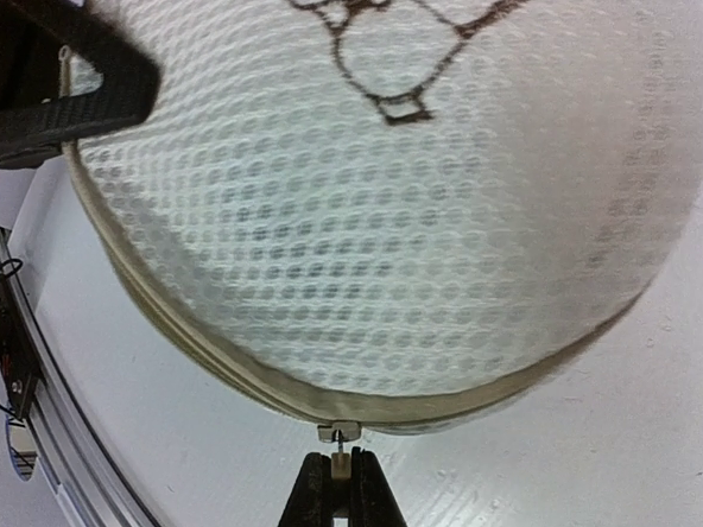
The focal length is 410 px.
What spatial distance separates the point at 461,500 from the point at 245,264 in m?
0.135

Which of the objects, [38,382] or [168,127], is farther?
[38,382]

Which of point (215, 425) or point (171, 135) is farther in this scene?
point (215, 425)

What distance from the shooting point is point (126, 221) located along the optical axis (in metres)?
0.097

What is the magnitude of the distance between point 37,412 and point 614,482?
1.438 feet

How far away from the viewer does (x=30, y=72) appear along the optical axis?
0.096 m

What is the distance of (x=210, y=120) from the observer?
8.8 centimetres

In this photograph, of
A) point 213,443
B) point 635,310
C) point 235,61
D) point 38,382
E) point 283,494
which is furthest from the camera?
point 38,382

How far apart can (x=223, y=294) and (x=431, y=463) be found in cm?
11.9

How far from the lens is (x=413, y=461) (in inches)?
6.38

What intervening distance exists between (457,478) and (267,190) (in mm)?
140

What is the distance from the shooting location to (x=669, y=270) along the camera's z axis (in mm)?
134

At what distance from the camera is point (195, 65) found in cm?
8.5

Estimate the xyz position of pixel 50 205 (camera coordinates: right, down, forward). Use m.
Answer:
(-0.346, -0.067, 0.379)

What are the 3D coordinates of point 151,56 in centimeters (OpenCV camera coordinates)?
(-5.0, -5.2, 8.5)

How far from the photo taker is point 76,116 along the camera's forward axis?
8.4 centimetres

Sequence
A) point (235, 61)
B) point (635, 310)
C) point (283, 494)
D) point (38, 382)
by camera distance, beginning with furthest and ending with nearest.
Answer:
point (38, 382)
point (283, 494)
point (635, 310)
point (235, 61)

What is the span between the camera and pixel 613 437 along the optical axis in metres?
0.130

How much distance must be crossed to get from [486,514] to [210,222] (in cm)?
15.5

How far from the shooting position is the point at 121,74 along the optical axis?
84mm

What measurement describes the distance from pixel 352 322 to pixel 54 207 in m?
0.444

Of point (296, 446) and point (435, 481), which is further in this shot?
point (296, 446)

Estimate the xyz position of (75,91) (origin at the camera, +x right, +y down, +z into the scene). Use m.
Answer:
(-0.075, -0.047, 0.086)
